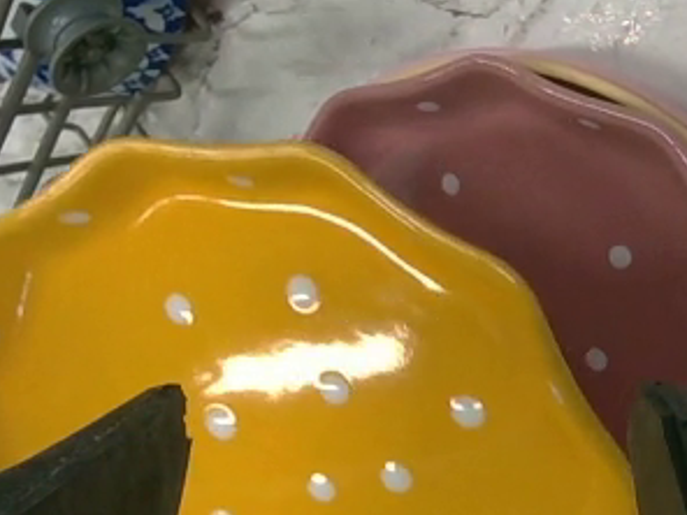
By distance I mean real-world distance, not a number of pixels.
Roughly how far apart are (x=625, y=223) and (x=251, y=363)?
101 millimetres

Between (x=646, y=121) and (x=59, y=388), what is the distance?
17.2 cm

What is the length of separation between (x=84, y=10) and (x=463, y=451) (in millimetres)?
157

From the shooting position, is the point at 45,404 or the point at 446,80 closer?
the point at 446,80

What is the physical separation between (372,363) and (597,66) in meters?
0.112

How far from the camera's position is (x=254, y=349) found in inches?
9.08

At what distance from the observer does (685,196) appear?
0.207m

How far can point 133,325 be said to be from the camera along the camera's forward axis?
244 mm

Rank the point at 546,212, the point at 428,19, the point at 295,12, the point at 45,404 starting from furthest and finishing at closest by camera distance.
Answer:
the point at 295,12, the point at 428,19, the point at 45,404, the point at 546,212

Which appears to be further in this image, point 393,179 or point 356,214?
point 393,179

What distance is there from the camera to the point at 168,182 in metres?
0.220

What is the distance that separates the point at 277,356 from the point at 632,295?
9.3 centimetres

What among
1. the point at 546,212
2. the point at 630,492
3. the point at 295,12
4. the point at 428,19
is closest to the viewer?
the point at 630,492

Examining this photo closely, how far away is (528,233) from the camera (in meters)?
0.249

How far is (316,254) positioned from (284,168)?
0.023 metres

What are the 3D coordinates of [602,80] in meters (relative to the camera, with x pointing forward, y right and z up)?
(0.223, 0.065, 0.044)

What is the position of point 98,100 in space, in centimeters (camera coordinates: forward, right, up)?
(32.6, -8.3, 5.4)

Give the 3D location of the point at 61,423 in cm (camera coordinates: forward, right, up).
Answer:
(26.4, -7.9, -4.7)

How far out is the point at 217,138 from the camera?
36.5 cm

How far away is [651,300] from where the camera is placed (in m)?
0.227

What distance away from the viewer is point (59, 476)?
107 millimetres

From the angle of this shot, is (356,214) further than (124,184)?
No

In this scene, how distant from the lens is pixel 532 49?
27.0 centimetres
